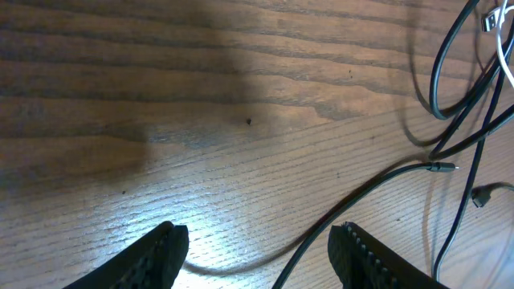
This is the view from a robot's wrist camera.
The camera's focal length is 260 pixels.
How far left/right, up/down and in/out from the fingertips is the plug @ column 490, row 19 (cm)? Right 20.6 cm, up 7.1 cm, forward 18.5 cm.
